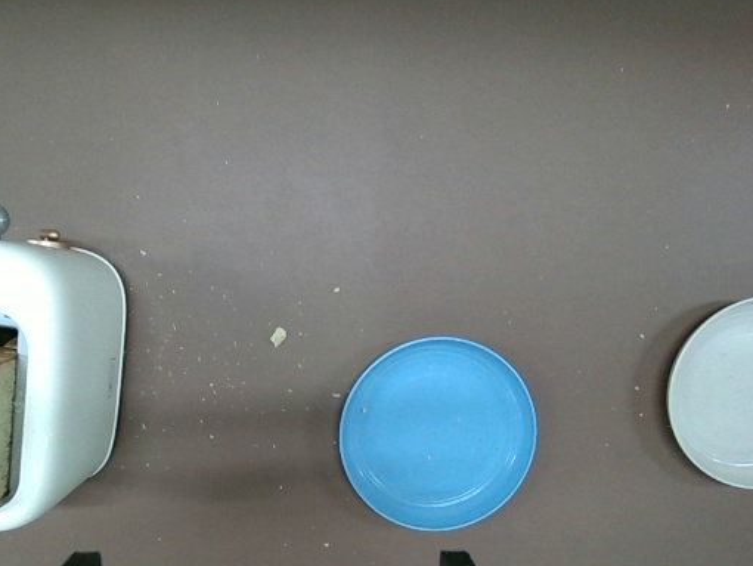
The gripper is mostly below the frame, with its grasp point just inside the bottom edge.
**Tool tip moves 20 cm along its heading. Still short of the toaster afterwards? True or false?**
True.

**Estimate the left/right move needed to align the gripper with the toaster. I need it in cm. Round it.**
18 left

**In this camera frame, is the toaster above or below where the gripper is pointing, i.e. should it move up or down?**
up

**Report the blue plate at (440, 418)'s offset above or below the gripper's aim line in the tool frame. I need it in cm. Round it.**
5 down

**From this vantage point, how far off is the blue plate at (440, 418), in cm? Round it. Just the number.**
59

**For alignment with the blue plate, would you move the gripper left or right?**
right

